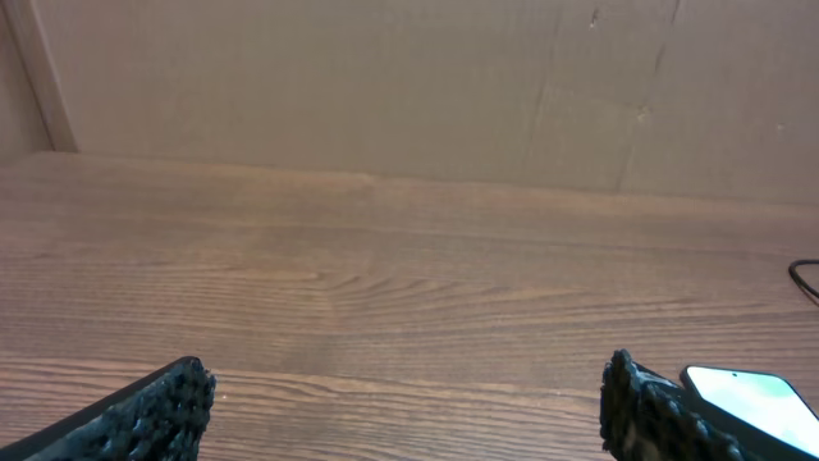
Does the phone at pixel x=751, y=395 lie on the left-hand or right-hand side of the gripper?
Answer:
right
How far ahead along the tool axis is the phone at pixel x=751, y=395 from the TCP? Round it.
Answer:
14 cm
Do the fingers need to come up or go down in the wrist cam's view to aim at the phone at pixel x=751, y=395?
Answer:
down
